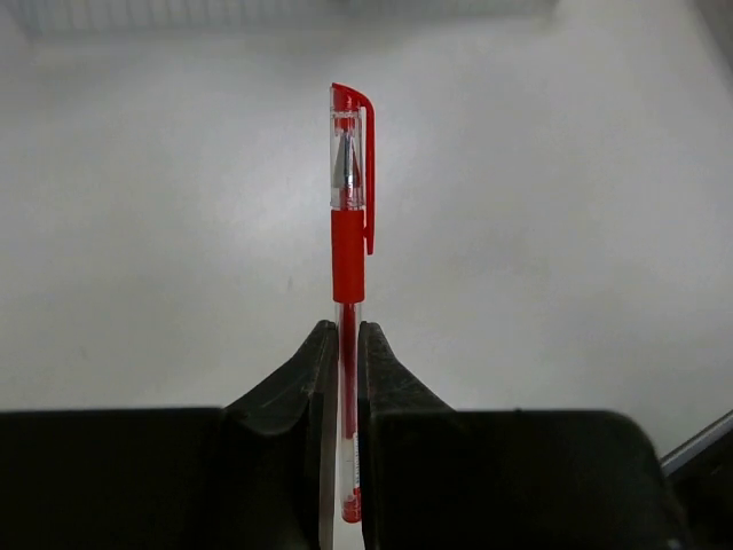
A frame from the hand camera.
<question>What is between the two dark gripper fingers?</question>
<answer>A red pen with a clear barrel is between the gripper fingers.</answer>
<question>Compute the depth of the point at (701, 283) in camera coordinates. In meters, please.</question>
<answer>0.372 meters</answer>
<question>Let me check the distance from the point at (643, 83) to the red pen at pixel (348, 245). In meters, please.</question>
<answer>0.393 meters</answer>
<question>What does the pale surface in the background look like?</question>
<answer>It is plain and mostly smooth, with a soft patch of reflected light.</answer>
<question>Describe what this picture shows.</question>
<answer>A black gripper has a capped red pen upright between its fingers, above a plain pale surface with part of a white slatted object at the top edge.</answer>
